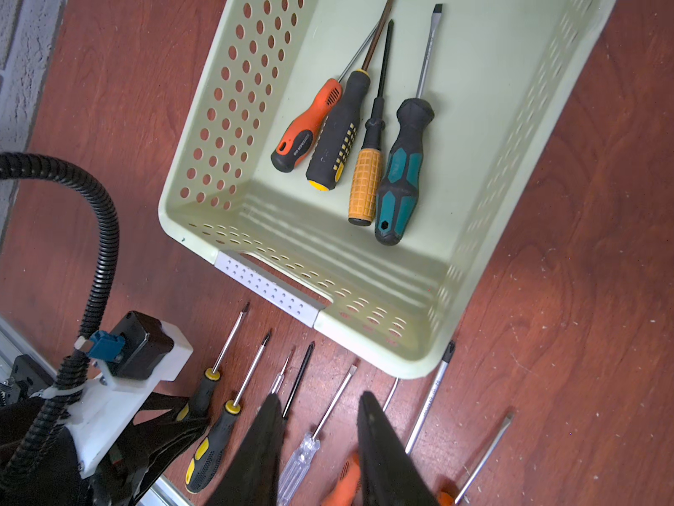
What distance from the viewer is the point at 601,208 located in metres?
0.192

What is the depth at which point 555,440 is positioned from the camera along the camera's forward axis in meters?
0.196

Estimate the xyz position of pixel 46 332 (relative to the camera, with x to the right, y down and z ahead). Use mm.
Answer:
(-398, 101, 371)

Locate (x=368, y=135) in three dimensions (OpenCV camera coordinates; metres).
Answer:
(0.025, -0.088, 0.228)

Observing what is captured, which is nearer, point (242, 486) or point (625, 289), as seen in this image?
point (242, 486)

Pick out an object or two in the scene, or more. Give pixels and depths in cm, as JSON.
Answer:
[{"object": "light green bin", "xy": [369, 316], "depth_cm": 18.6}]

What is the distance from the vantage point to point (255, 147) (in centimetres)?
26.3

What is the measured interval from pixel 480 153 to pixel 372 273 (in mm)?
116

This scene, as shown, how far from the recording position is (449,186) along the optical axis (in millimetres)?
218

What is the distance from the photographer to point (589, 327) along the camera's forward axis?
19.2cm

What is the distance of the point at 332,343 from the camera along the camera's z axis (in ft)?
0.805

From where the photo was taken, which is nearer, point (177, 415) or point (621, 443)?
point (621, 443)

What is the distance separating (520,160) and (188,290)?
303mm

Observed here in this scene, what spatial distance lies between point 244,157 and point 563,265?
261mm

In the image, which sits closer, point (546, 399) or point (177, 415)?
point (546, 399)

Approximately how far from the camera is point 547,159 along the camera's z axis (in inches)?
7.90

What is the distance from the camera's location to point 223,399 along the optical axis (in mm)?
277

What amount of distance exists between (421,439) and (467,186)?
0.181m
